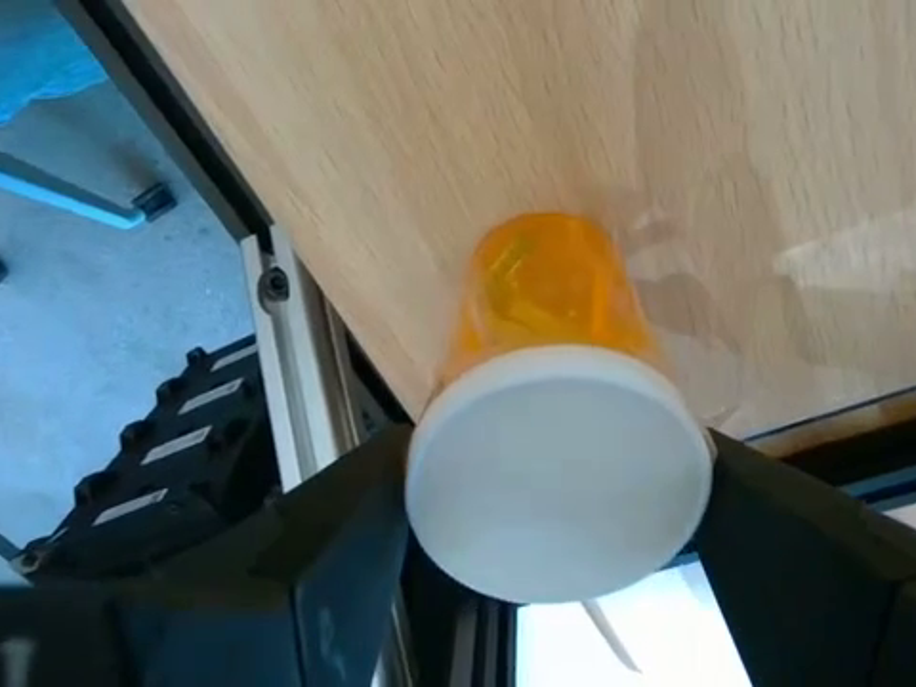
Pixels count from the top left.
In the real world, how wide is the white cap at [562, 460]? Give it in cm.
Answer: 4.2
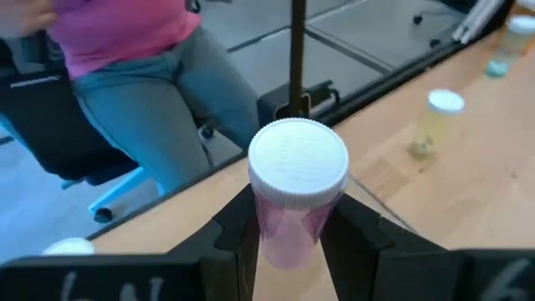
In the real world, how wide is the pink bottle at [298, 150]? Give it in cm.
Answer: 2.3
